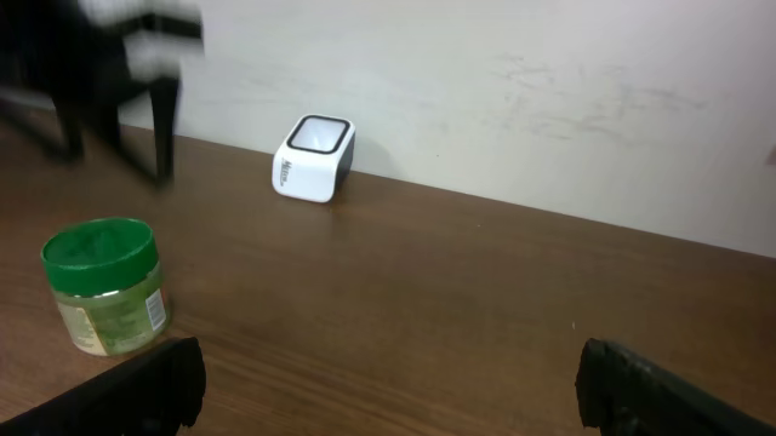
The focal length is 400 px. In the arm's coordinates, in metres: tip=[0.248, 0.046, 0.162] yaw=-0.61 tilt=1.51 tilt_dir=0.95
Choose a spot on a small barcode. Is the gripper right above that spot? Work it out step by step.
Small barcode: pixel (158, 315)
Going straight down, the gripper lands: below the image
Gap right in the image ~ -0.162 m
Gap up in the image ~ 0.164 m
Image right, in the arm's axes = (cos(yaw), sin(yaw)) = (cos(-0.61), sin(-0.61)) = (0.820, -0.573)
Image up, in the arm's axes = (-sin(yaw), cos(yaw)) = (0.573, 0.820)
Move = gap right * image right + gap up * image up = -0.162 * (0.820, -0.573) + 0.164 * (0.573, 0.820) = (-0.039, 0.227) m
New position = tip + move = (0.248, 0.046) + (-0.039, 0.227) = (0.209, 0.273) m
Length of the move = sqrt((-0.039)**2 + 0.227**2) = 0.230 m
Lined up (within 0.02 m)? 0.230 >= 0.02, so no
